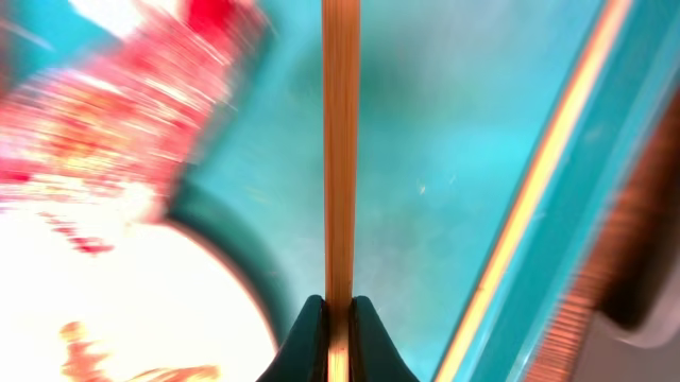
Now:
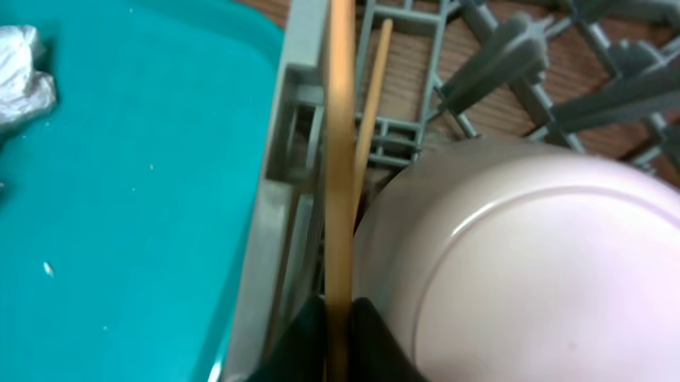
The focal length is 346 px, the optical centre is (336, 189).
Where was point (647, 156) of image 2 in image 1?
out of view
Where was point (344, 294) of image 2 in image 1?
moved
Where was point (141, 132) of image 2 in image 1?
out of view
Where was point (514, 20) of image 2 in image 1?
out of view
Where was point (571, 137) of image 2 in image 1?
out of view
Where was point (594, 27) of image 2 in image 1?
out of view
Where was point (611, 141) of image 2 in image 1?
out of view
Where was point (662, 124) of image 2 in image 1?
out of view
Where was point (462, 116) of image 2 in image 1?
out of view
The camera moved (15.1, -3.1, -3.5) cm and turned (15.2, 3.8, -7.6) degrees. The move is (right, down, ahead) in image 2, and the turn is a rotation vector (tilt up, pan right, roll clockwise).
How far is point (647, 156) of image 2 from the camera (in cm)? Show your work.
Match in image 1: out of view, so can't triangulate
Estimated depth ≈ 15.8 cm
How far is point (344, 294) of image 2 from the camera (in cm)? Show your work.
Match in image 1: it moved, so can't triangulate
Estimated depth ≈ 8.0 cm
